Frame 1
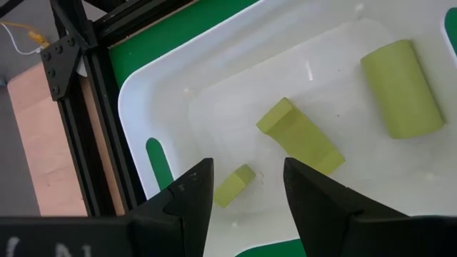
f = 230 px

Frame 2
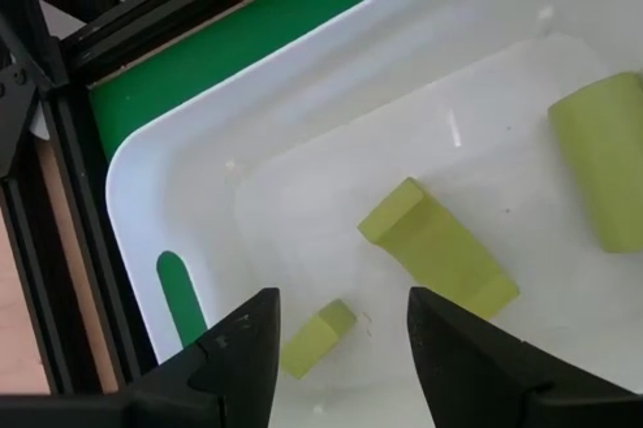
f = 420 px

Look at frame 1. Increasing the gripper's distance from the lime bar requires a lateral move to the left.
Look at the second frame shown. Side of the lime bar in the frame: right.
